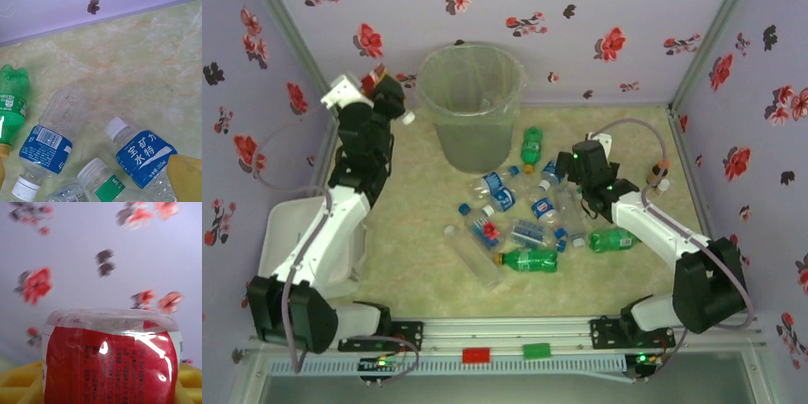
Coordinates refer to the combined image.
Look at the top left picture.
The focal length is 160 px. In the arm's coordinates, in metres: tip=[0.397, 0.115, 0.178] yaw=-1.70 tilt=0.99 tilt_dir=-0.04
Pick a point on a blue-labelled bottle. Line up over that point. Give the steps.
Blue-labelled bottle: at (51, 138)
Spot straight below the gripper: (99, 184)
Gap right in the image ≈ -0.056 m
Gap up in the image ≈ 0.052 m
Image right, in the arm's axes = (cos(yaw), sin(yaw)) = (cos(-1.70), sin(-1.70)) = (-0.129, -0.992)
Image up, in the arm's axes = (-sin(yaw), cos(yaw)) = (0.992, -0.129)
Move = gap right × image right + gap up × image up = -0.056 × (-0.129, -0.992) + 0.052 × (0.992, -0.129) = (0.059, 0.049) m
New position = tip + move = (0.397, 0.115) + (0.059, 0.049) = (0.456, 0.164) m
Distance to move = √(0.059² + 0.049²) = 0.077 m
Already lined up (within 0.02 m)? 0.077 ≥ 0.02, so no
